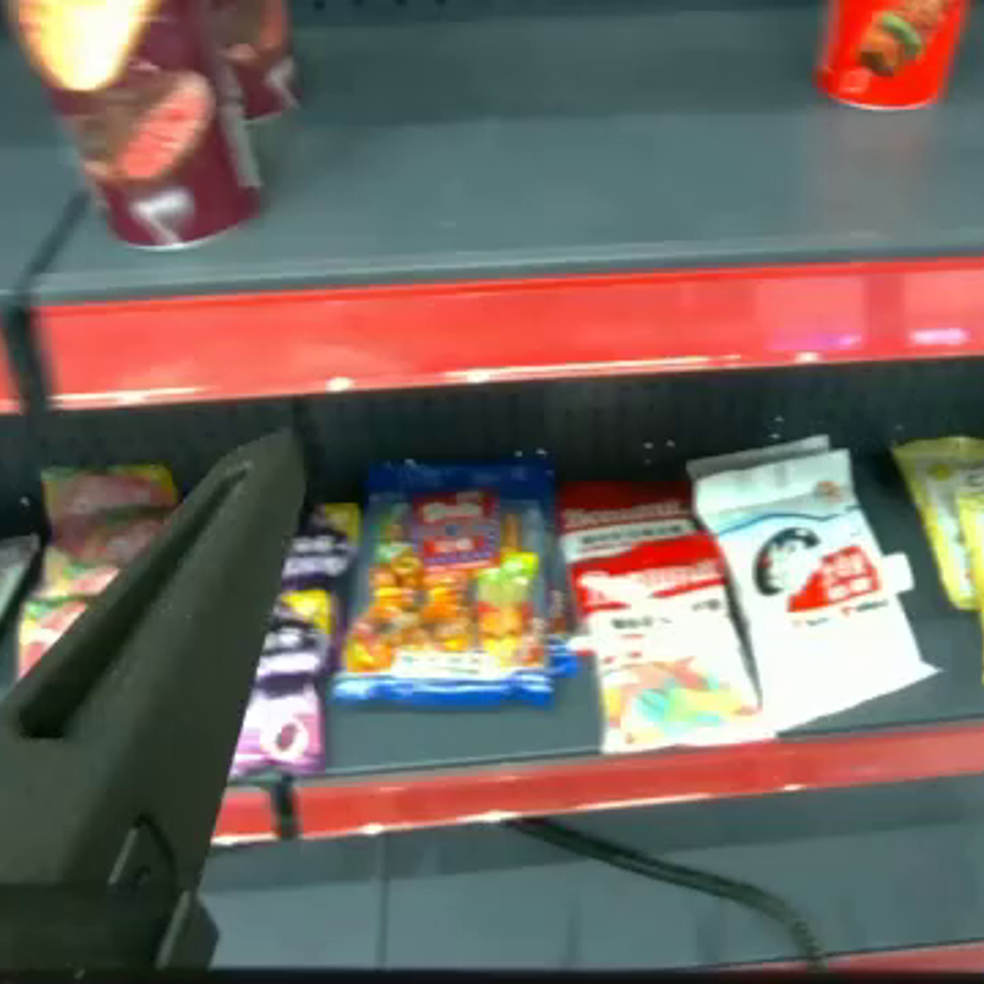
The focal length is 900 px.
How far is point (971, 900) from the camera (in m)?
1.00
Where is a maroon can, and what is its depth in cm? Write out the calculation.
Location: (124, 53)
Endpoints: (71, 132), (236, 82)
Span in the image = √((236 - 71)² + (132 - 82)²) = 172 px
True span ≈ 6.6 cm
Depth = focal length × true span / span in the image = 900 × 6.6 / 172 = 34.5 cm
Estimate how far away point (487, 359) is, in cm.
37.0
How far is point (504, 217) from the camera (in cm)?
39.4
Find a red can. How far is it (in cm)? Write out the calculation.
Location: (911, 53)
Endpoints: (821, 54), (952, 54)
Span in the image = 952 - 821 = 131 px
True span ≈ 6.6 cm
Depth = focal length × true span / span in the image = 900 × 6.6 / 131 = 45.3 cm
